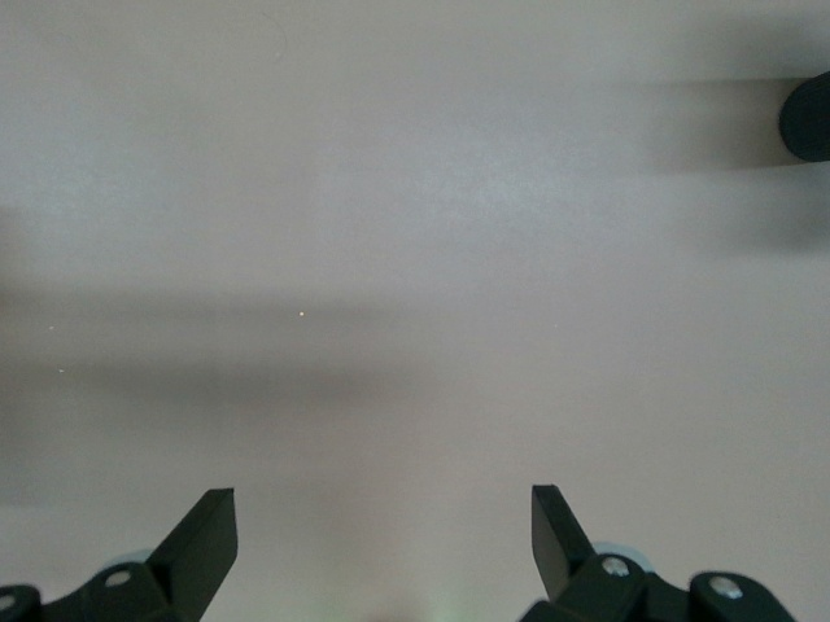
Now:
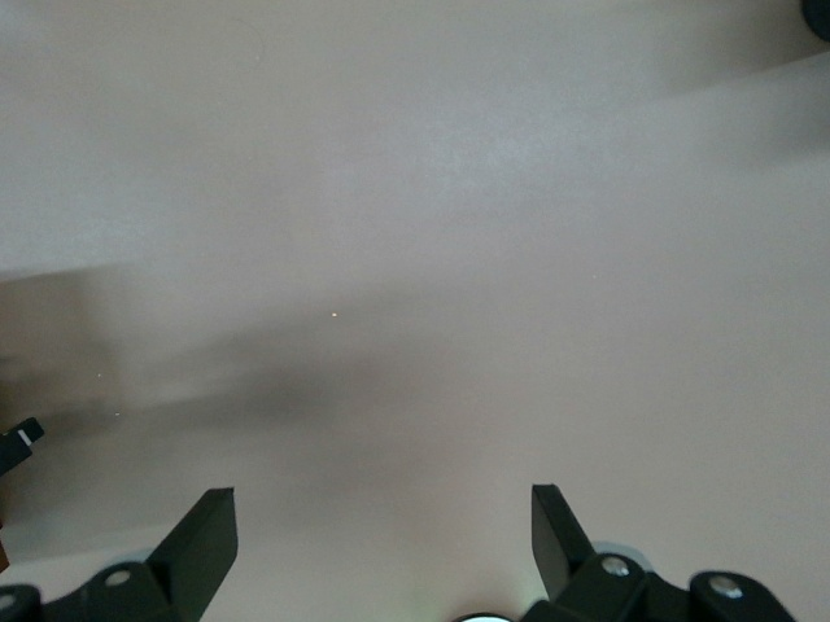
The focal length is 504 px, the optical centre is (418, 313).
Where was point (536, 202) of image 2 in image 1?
[514, 245]
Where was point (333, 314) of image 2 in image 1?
[301, 313]
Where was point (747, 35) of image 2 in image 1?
[730, 135]
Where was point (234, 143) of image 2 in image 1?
[237, 129]
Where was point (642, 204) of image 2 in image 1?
[611, 267]
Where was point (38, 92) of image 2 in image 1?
[52, 38]
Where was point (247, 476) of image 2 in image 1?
[181, 457]
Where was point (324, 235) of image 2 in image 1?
[307, 235]
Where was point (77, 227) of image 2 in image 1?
[62, 177]
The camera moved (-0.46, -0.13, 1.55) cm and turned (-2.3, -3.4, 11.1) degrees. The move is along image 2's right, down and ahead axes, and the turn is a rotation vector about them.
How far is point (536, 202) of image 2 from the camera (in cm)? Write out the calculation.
Match in image 1: (514, 245)
Lens distortion: small
Corrected for the turn = (514, 245) rotated by (2.3, 3.4, -11.1) degrees = (529, 203)
Disparity in x = 529 - 536 = -7 px, too small to triangulate
Depth by eye ≈ 58.0 cm
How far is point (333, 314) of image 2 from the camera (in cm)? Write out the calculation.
Match in image 1: (301, 313)
Lens distortion: small
Corrected for the turn = (301, 313) rotated by (2.3, 3.4, -11.1) degrees = (332, 312)
Disparity in y = 312 - 314 = -2 px, too small to triangulate
Depth by eye ≈ 61.2 cm
